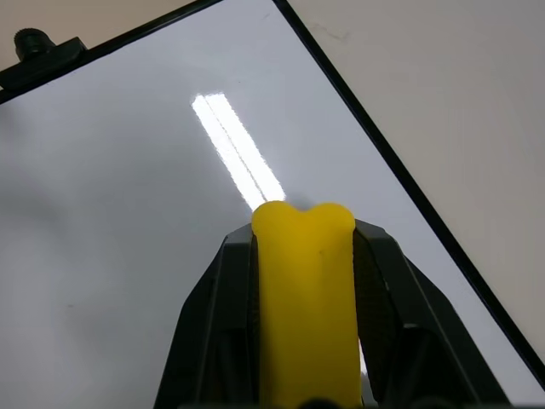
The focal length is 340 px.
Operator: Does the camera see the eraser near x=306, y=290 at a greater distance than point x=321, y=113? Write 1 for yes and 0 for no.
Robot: 0
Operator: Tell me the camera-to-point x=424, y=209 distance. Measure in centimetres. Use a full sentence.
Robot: In camera coordinates, point x=424, y=209 has a depth of 12 cm.
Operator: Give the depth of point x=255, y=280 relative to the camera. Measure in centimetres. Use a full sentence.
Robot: Point x=255, y=280 has a depth from the camera of 8 cm.
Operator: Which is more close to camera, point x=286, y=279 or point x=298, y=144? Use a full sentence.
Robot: Of the two, point x=286, y=279 and point x=298, y=144, the one nearest the camera is point x=286, y=279.
